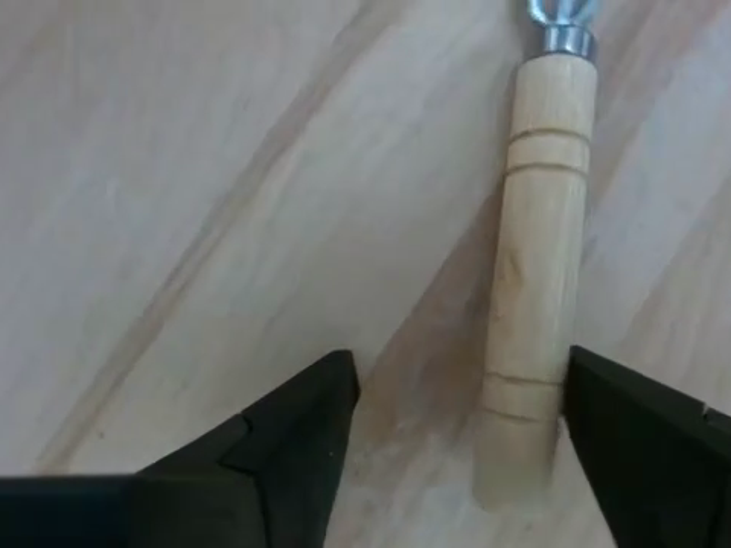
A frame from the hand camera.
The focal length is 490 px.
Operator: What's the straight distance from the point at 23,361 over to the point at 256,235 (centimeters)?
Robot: about 4 centimeters
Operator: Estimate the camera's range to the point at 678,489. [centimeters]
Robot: about 6 centimeters
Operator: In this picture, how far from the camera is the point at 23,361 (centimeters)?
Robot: about 9 centimeters
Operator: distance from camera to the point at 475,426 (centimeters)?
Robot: about 9 centimeters
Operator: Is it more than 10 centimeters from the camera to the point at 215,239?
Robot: nope
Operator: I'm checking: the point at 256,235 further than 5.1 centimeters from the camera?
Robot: yep
